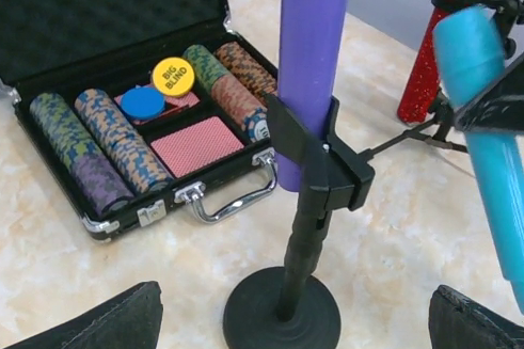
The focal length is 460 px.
[request] Looking at the gripper, is the teal microphone off to its left or its right?
[reply] Right.
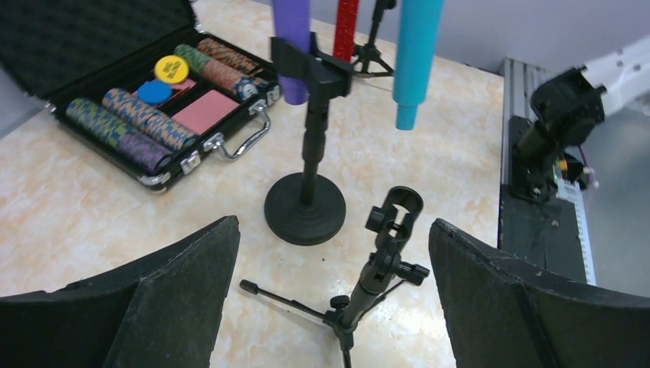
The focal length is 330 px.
[request] Looking at the gripper, is the tripod seen at (385,266) off to its left or its right?
[reply] Right.
